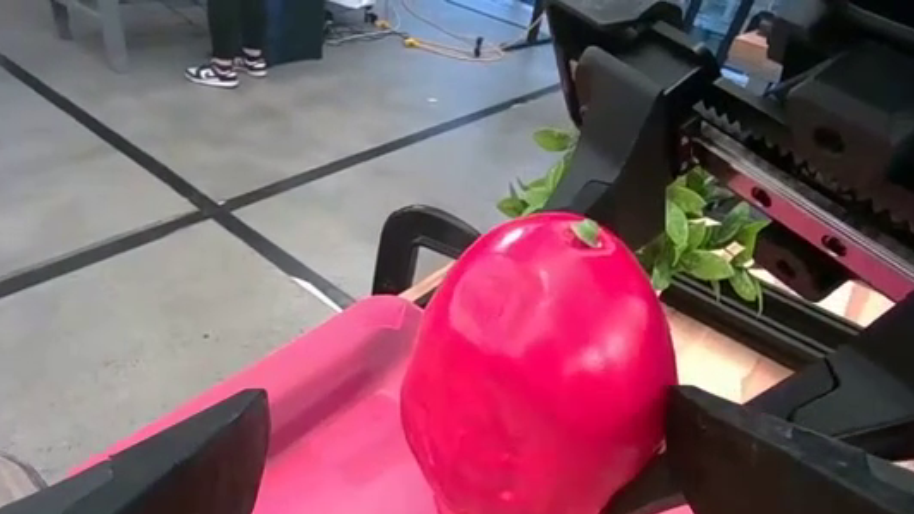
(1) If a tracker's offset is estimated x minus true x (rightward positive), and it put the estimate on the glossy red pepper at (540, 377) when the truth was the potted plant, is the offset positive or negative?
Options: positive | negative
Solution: negative
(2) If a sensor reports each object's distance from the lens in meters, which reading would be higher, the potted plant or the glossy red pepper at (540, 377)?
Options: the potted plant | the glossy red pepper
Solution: the potted plant
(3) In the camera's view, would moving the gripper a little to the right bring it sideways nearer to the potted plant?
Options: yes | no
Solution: yes
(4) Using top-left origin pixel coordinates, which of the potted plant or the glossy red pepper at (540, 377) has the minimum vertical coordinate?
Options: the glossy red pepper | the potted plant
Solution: the potted plant
